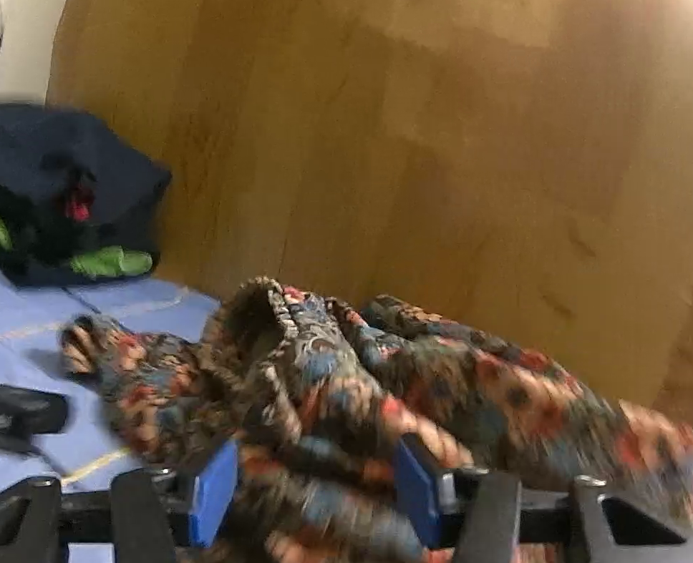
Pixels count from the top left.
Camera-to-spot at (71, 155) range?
Its depth is about 472 mm.
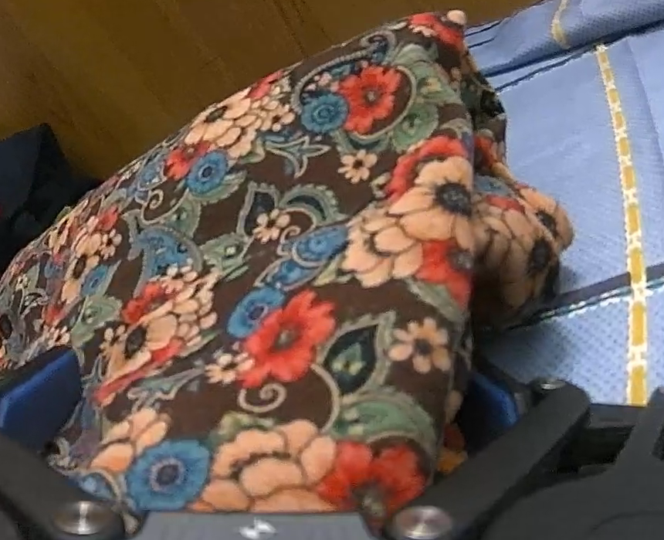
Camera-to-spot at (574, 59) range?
Its depth is about 326 mm.
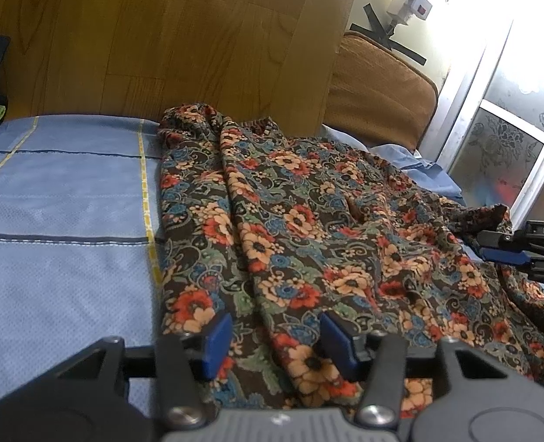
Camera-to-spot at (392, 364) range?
Its depth is about 74 mm.
